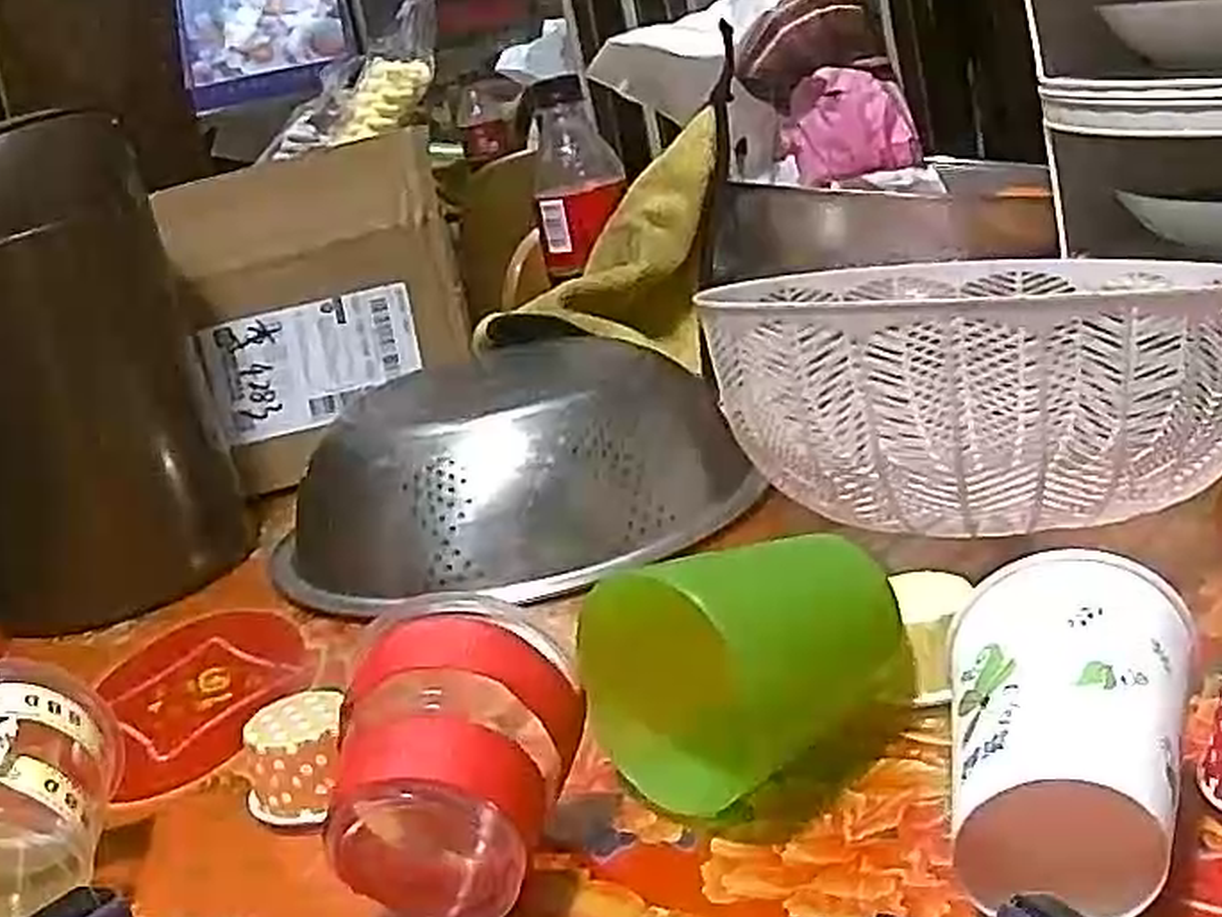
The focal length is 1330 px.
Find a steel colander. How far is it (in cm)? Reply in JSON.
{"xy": [527, 469], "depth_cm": 58.1}
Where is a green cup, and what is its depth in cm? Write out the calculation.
Location: (726, 662)
Edge pixels: (716, 551), (773, 777)
Size in the image = √((773 − 716)² + (777 − 551)²) = 233 px
True size ≈ 6.5 cm
Depth = focal length × true size ÷ size in the image = 1330 × 6.5 ÷ 233 = 37.1 cm
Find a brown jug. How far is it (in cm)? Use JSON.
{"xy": [92, 478], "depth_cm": 63.5}
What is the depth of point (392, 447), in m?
0.605
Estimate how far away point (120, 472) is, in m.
0.641
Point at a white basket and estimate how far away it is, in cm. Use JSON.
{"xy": [895, 395], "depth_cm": 45.4}
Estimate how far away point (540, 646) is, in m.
0.375
